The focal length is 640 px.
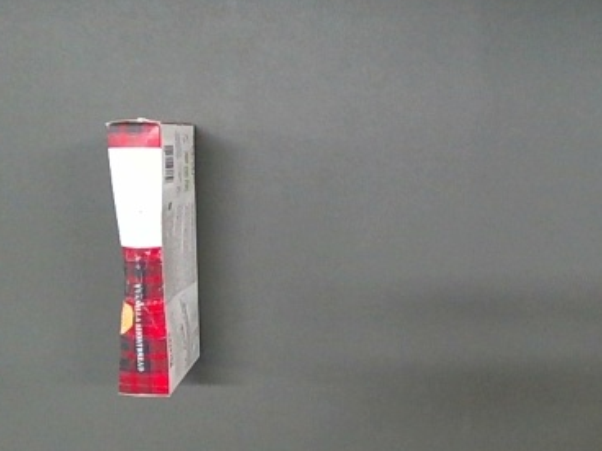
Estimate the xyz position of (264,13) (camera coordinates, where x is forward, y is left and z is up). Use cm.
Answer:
(51.8, 2.8, 16.7)

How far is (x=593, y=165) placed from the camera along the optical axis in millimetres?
515

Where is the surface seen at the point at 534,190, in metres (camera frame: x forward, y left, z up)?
(0.521, -0.196, 0.029)

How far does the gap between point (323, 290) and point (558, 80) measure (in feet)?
0.854

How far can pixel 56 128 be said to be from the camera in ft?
1.773

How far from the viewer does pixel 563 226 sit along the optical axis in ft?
1.719

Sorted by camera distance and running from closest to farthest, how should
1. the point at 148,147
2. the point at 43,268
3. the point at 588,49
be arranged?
the point at 148,147 < the point at 588,49 < the point at 43,268

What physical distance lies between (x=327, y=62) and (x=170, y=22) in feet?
0.422

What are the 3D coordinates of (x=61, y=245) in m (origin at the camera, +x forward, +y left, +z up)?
(0.556, 0.203, -0.018)

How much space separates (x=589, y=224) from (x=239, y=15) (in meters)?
0.336

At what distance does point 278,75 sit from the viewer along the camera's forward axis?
523 mm

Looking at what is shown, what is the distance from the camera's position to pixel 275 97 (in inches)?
20.70

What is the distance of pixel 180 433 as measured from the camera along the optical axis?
0.576 metres

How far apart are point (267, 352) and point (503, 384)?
21.3 cm

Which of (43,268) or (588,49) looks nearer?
(588,49)

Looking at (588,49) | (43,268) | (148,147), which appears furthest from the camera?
(43,268)

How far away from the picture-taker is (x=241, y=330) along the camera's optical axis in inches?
21.99

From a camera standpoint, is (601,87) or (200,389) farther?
(200,389)

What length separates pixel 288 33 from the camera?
0.519m

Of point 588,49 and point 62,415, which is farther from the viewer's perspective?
point 62,415

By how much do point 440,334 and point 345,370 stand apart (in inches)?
3.54

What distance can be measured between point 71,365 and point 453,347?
1.115ft

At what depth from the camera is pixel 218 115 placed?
0.531 metres
